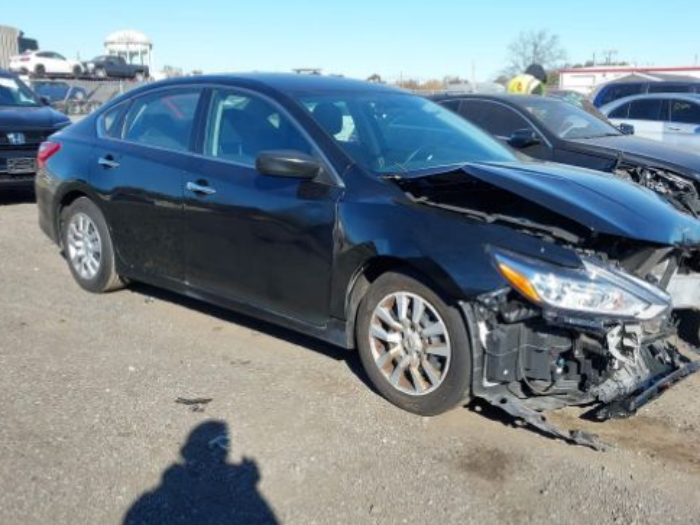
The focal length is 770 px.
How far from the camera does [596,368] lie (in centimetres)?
361

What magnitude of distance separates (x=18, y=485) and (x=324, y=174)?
215 cm

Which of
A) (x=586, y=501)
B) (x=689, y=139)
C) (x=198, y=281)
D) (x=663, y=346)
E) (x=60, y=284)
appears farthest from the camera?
(x=689, y=139)

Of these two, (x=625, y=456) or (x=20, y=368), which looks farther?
(x=20, y=368)

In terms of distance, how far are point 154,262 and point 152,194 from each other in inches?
18.9

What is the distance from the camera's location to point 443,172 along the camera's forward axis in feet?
13.2

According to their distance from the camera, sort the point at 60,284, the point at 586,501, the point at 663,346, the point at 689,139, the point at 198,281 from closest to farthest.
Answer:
the point at 586,501, the point at 663,346, the point at 198,281, the point at 60,284, the point at 689,139

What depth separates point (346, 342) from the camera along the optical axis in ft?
13.8

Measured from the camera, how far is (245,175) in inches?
181

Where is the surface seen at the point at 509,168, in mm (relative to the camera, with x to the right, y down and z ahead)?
(898, -528, 4292)

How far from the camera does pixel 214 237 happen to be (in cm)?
478

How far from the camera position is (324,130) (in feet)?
14.5

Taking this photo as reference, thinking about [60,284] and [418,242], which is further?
[60,284]

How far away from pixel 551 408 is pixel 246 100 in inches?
104

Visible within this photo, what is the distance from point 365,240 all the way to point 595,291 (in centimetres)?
119

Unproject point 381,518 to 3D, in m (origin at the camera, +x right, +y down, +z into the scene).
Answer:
(0.13, 1.04, 3.11)

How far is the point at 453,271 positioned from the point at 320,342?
1.68 m

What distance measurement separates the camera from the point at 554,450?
12.0 feet

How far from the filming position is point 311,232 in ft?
13.9

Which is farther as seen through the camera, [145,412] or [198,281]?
[198,281]

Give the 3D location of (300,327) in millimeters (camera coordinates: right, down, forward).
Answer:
(-287, 375, 4437)

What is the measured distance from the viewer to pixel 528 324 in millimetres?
3573

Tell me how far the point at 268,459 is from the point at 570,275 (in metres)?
1.63
